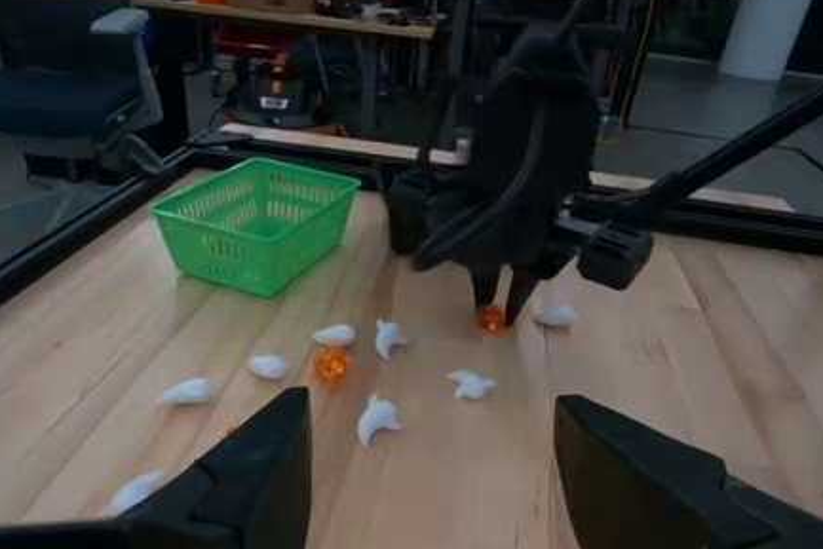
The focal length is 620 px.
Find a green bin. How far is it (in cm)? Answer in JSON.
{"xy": [261, 246], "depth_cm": 44.1}
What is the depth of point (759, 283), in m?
0.573
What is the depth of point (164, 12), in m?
2.347
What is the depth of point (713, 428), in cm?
39.0
